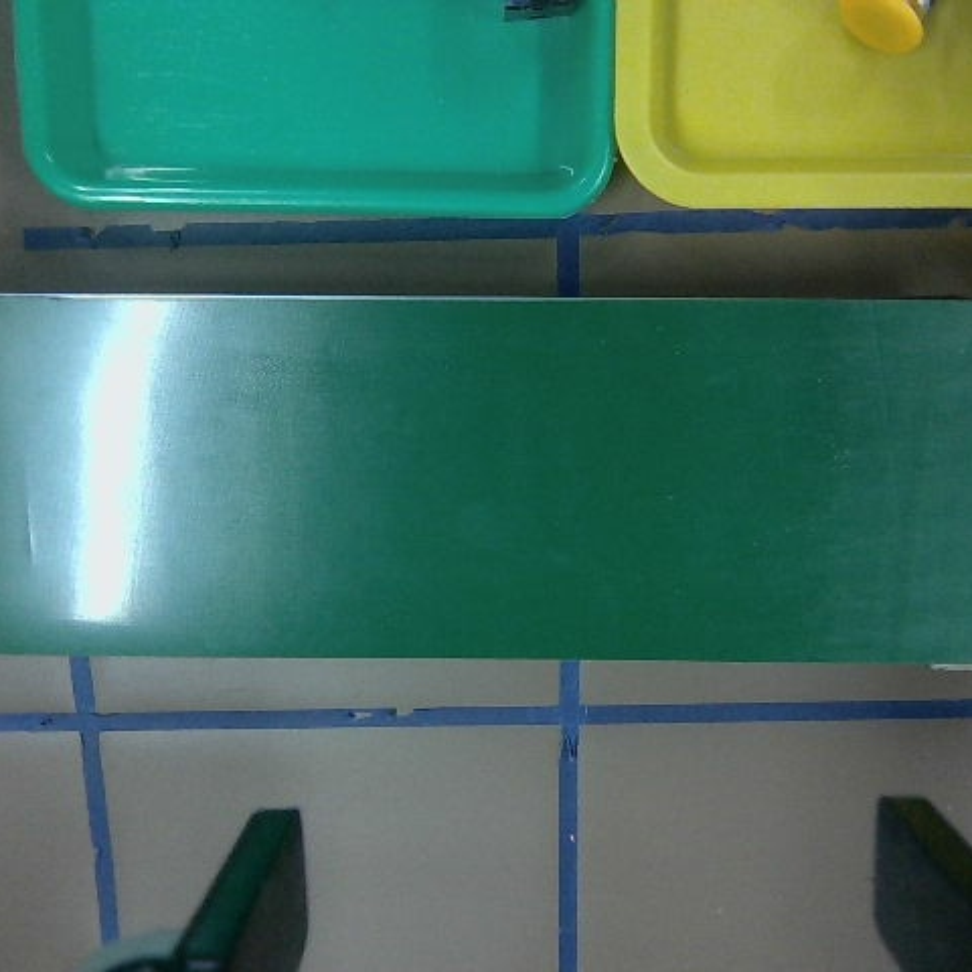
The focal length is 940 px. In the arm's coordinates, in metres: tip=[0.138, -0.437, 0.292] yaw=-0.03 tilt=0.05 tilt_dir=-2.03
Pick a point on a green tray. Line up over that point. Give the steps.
Green tray: at (288, 106)
Spot straight below the gripper: (556, 552)
Error right in the picture ~ -0.117 m
Error up in the picture ~ 0.192 m
Picture right, in the arm's axes = (cos(yaw), sin(yaw)) = (cos(-0.03), sin(-0.03)) = (1.000, -0.030)
Picture up, in the arm's axes = (-sin(yaw), cos(yaw)) = (0.030, 1.000)
Move = error right * picture right + error up * picture up = -0.117 * (1.000, -0.030) + 0.192 * (0.030, 1.000) = (-0.111, 0.196) m
Goal = tip + move = (0.138, -0.437) + (-0.111, 0.196) = (0.027, -0.241) m
Distance to move = sqrt((-0.111)**2 + 0.196**2) = 0.225 m
Lined up before moving (within 0.02 m)? 0.225 >= 0.02, so no
